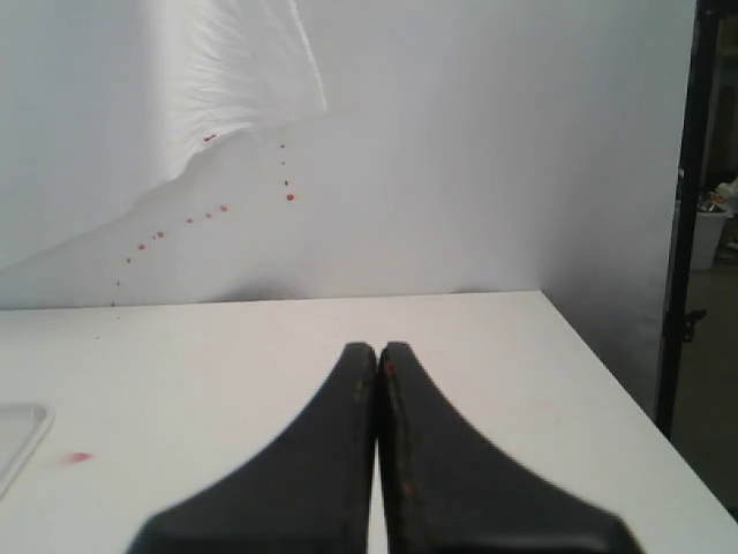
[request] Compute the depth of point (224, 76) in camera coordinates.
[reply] 26.8 inches
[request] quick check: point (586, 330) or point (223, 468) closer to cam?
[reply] point (223, 468)
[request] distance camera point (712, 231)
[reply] 106.9 inches
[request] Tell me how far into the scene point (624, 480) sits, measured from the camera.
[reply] 17.5 inches
